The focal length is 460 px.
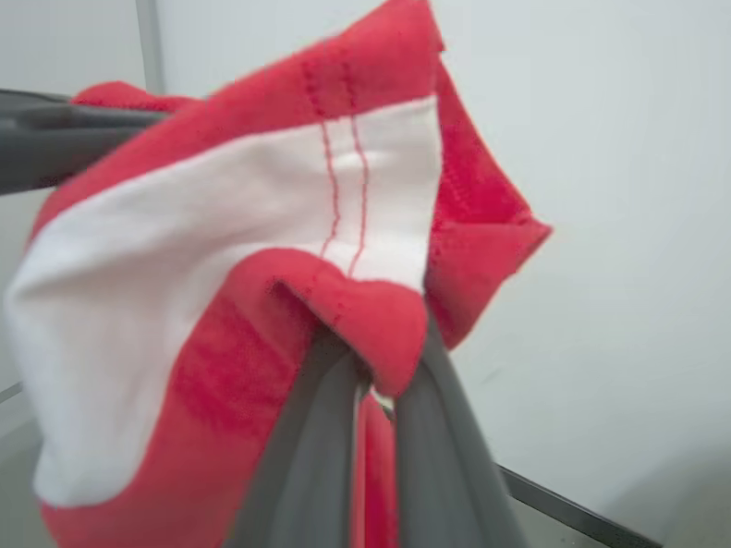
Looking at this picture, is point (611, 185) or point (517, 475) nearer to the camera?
point (611, 185)

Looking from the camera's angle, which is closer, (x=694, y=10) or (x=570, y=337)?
(x=694, y=10)

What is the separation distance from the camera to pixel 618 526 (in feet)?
1.890

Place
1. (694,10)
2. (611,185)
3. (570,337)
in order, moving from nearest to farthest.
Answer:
(694,10), (611,185), (570,337)

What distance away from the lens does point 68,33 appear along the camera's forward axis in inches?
21.82

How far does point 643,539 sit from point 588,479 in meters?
0.089

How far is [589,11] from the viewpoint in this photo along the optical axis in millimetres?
400

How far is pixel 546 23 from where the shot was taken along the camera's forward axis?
16.60 inches

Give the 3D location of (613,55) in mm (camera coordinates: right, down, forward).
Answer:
(223, -196, 404)

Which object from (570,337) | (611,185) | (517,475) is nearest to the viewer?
(611,185)

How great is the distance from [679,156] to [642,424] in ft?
0.956

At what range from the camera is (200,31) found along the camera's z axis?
25.57 inches

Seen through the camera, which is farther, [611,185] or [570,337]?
[570,337]

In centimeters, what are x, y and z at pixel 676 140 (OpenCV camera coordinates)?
(27.5, -11.9, 40.3)

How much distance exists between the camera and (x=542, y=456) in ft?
1.976

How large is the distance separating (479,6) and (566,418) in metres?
0.473

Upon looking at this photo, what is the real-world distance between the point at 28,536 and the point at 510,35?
837 mm

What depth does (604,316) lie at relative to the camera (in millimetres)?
494

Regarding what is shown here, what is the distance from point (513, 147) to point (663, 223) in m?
0.157

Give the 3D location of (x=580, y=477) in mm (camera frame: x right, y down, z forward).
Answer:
(265, 250, 584)

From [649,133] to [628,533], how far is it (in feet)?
1.545

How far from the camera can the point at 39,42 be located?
531mm

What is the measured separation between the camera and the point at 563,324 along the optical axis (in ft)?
1.717
